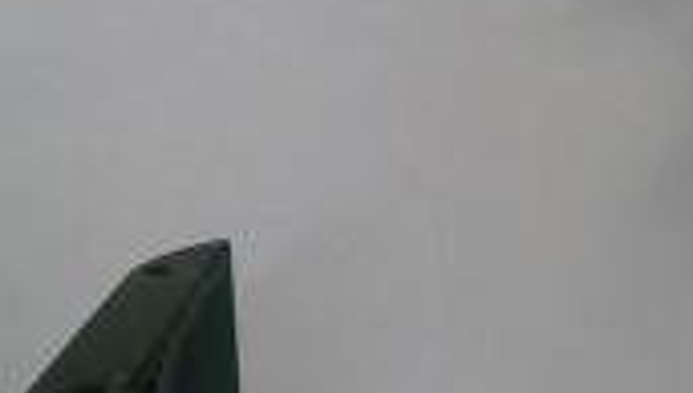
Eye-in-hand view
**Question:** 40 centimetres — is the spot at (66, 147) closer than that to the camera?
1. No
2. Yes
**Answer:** 2. Yes

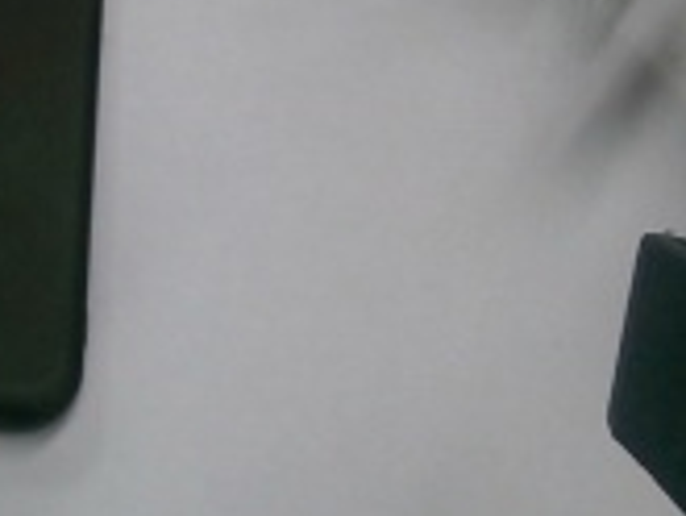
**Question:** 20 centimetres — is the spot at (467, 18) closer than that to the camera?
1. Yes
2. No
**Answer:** 2. No

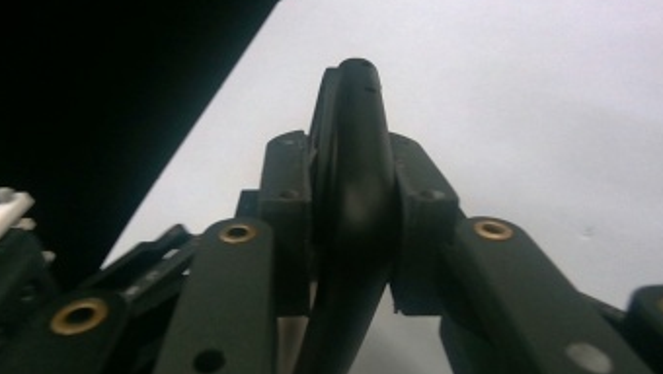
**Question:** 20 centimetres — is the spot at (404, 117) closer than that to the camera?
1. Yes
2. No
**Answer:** 2. No

